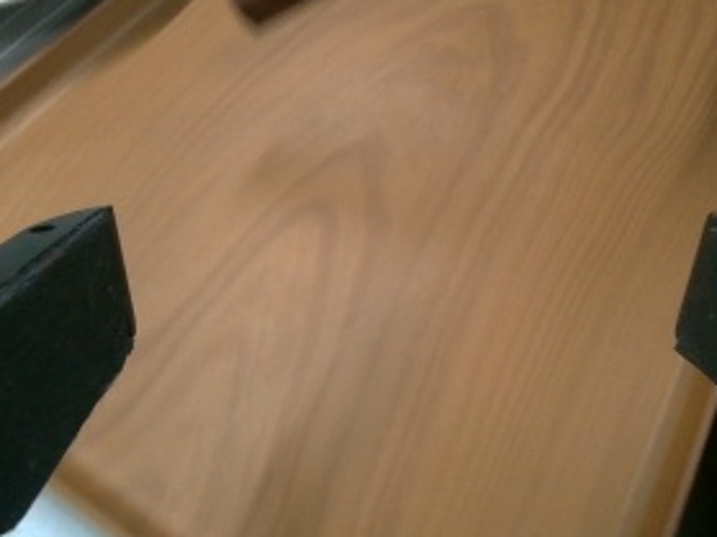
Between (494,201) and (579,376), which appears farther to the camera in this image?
(494,201)

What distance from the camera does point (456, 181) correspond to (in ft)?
0.683

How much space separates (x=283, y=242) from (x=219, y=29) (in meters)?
0.105

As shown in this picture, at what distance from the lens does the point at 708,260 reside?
78 millimetres

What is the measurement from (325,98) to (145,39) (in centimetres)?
7.9

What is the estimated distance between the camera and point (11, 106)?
8.20 inches

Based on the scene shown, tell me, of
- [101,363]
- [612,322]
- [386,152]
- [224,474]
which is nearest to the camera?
[101,363]

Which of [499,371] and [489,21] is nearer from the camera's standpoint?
[499,371]

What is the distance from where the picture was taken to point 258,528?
0.508ft

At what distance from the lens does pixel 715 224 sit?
0.254ft

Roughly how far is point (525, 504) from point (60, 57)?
0.756ft

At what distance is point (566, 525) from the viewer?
0.159 metres

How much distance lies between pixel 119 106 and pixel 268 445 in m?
0.141

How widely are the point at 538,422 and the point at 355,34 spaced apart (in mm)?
171

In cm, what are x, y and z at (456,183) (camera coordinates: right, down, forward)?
(3.6, -3.1, 20.8)

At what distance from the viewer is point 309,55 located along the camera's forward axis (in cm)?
23.1

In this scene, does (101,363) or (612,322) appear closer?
(101,363)

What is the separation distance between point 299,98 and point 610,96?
0.422ft

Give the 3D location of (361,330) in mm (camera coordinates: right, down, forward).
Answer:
(1, 20, 181)

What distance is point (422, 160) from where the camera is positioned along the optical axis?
0.212 m

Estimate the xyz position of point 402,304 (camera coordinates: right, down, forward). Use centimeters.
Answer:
(1.5, 1.2, 18.6)

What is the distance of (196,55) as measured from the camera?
0.228m

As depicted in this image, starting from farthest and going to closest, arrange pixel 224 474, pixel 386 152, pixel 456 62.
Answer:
1. pixel 456 62
2. pixel 386 152
3. pixel 224 474
